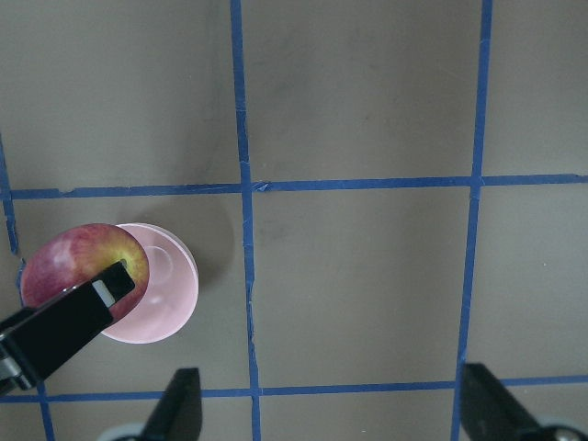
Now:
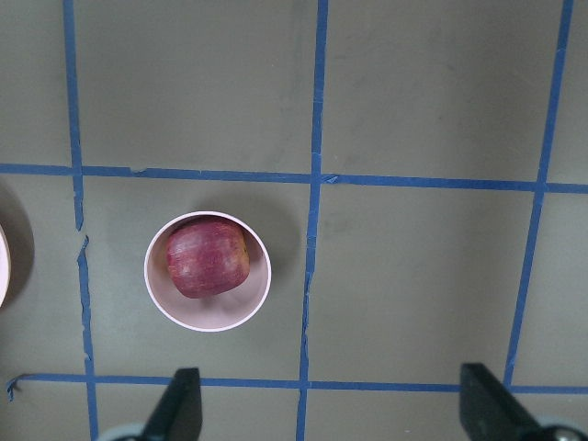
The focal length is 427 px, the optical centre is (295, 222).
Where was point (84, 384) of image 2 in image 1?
[37, 404]
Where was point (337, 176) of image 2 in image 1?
[268, 184]
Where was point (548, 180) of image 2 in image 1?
[483, 174]
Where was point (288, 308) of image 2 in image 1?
[232, 318]
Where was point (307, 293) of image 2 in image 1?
[249, 302]
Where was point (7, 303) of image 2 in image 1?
out of view
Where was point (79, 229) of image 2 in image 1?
[15, 253]
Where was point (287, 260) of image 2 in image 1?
[226, 270]
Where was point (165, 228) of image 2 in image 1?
hidden
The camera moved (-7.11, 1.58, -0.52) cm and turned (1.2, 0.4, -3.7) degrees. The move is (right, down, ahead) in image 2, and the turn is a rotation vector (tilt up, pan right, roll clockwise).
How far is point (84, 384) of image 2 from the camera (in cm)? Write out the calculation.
Same point in image 1: (37, 404)
Lens distortion: small
Without the rotation = (37, 404) rotated by (-1.2, -0.4, 3.7) degrees = (19, 398)
Parallax in x = 19 - 84 = -65 px
Pixels from centre = 19 - 295 = -276 px
Depth = (focal length * move right - pixels from centre * move ahead) / parallax = (427 * (-7.11) - (-276) * (-0.52)) / (-65) = (-3035.97 - 143.52) / (-65) = -3179.49 / (-65) = 48.9 cm
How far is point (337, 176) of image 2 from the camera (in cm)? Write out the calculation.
Same point in image 1: (268, 184)
Lens distortion: small
Without the rotation = (268, 184) rotated by (-1.2, -0.4, 3.7) degrees = (267, 191)
Parallax in x = 267 - 337 = -70 px
Pixels from centre = 267 - 295 = -28 px
Depth = (focal length * move right - pixels from centre * move ahead) / parallax = (427 * (-7.11) - (-28) * (-0.52)) / (-70) = (-3035.97 - 14.56) / (-70) = -3050.53 / (-70) = 43.6 cm
